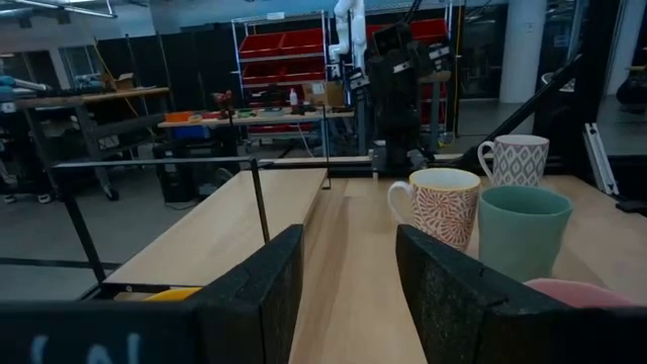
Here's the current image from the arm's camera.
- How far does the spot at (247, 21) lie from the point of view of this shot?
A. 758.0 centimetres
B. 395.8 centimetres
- B
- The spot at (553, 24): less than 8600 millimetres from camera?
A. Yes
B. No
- A
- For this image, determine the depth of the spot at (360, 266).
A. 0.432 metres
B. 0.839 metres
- A
